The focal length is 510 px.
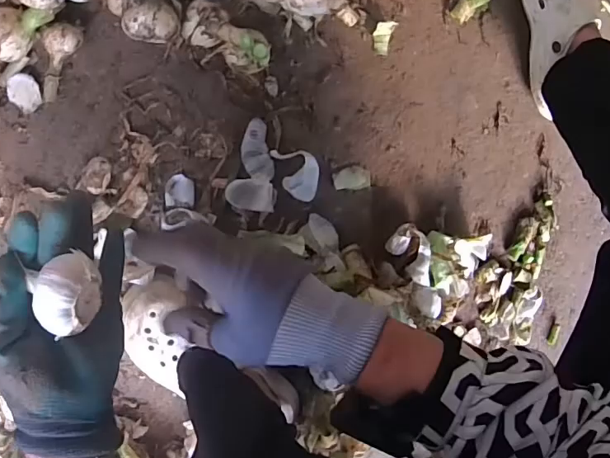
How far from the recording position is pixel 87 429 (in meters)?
0.296

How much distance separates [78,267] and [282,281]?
129 mm

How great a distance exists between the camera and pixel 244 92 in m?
0.553

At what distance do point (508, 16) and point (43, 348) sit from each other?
718 millimetres

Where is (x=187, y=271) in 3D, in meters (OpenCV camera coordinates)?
(-0.076, 0.028, 0.328)

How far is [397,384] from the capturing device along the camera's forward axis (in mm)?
322

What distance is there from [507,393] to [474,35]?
0.512 metres

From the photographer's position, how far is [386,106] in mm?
625

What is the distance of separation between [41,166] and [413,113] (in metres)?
0.461

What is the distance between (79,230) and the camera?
1.009ft

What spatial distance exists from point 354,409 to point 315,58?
1.303ft

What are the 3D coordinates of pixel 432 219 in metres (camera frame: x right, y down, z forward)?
(0.173, -0.010, 0.673)

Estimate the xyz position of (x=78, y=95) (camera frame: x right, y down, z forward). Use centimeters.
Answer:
(-24.6, -14.7, 50.7)

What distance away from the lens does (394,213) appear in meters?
0.651

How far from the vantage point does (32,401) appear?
27.6 cm

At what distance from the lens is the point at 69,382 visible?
293mm

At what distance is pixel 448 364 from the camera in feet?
1.065
